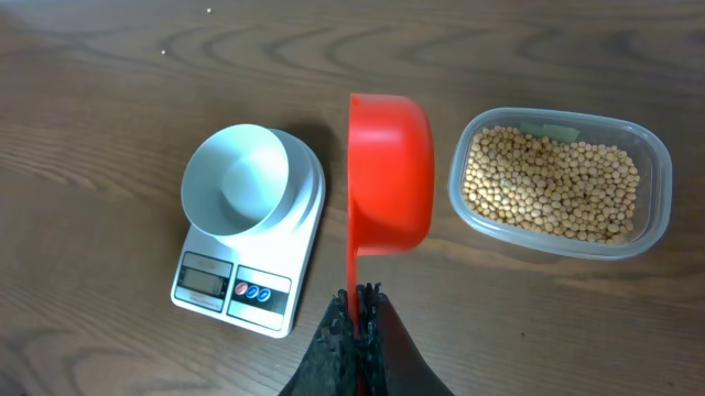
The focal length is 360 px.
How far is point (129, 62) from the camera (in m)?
0.58
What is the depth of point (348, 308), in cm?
8.9
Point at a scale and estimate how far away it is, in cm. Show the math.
Position in the image: (238, 279)
Endpoints: (221, 319), (269, 129)
Apparent size = √((269 - 221)² + (319 - 129)²) = 196 px
True size ≈ 21.1 cm
Distance = focal length · true size / apparent size = 360 · 21.1 / 196 = 38.8 cm
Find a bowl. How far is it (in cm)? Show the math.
Position in the image: (568, 127)
Endpoints: (551, 252), (571, 113)
Apparent size = √((571 - 551)² + (252 - 113)²) = 140 px
True size ≈ 12.0 cm
Distance = focal length · true size / apparent size = 360 · 12.0 / 140 = 30.9 cm
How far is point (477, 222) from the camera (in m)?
0.29
